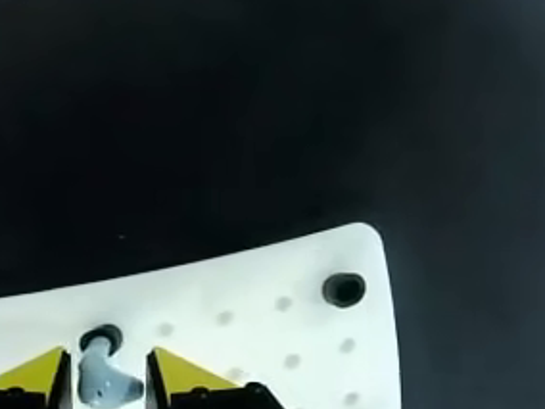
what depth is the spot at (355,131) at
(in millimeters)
That's 157 mm.
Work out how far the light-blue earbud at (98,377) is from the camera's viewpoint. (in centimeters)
Roughly 9.2 cm from the viewpoint.
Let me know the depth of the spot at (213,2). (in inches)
About 6.2 in.
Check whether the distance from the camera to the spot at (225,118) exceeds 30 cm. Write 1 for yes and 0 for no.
0
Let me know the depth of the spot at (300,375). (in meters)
0.134 m from the camera.
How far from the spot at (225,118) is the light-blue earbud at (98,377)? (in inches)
3.9 in
